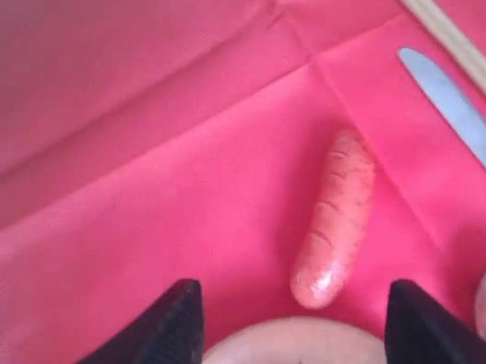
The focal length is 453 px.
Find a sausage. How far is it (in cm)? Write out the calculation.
Position in the image: (336, 217)
Edge pixels: (311, 309), (362, 137)
Size in pixels = sqrt((362 - 311)^2 + (309 - 137)^2) = 179 px
Real size ≈ 9.5 cm
Distance = focal length * real size / size in pixels = 453 * 9.5 / 179 = 24.0 cm
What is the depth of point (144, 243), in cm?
25.8
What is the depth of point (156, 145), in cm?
27.5
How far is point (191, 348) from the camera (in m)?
0.106
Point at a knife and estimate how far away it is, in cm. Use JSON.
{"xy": [479, 139], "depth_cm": 24.8}
